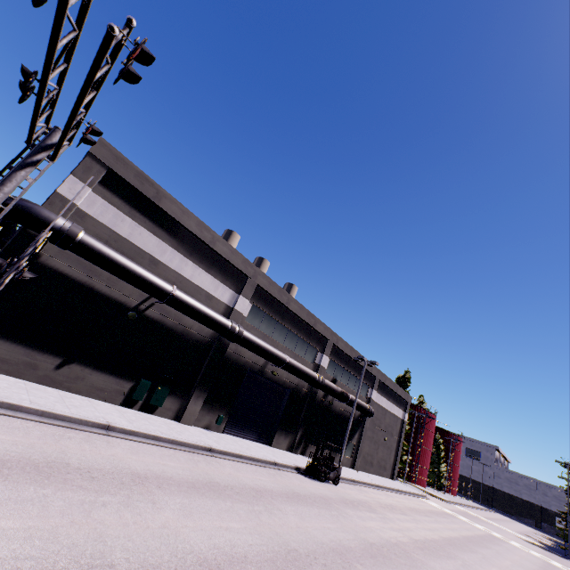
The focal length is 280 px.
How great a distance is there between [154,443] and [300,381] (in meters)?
14.6

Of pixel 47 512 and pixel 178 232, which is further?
pixel 178 232

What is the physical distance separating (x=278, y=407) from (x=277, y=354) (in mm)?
5379

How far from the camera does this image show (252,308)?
20797mm

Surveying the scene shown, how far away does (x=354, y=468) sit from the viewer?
97.9ft

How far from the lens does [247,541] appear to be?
6.91m

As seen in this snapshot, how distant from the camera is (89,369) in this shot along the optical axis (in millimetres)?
13523

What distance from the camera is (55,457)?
716 cm

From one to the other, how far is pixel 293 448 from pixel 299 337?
29.1 feet

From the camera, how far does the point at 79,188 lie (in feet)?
43.1

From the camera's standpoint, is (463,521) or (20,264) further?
(463,521)

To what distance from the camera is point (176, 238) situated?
54.6 ft

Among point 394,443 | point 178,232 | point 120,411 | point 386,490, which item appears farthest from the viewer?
point 394,443

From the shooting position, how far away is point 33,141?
10633 mm

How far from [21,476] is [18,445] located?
5.47 ft

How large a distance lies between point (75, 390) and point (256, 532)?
10.6 m

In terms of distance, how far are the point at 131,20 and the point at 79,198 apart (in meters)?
9.59

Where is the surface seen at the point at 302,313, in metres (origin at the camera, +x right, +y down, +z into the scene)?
(1.47, 2.37, 24.11)

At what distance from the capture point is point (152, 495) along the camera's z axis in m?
7.26

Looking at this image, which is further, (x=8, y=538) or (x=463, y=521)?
(x=463, y=521)

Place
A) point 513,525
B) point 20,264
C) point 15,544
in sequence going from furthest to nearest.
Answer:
point 513,525 > point 20,264 > point 15,544

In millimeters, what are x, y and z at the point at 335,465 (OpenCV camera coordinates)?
(3366, 12063, 19062)

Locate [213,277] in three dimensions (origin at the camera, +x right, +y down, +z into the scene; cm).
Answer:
(-461, -49, 1834)
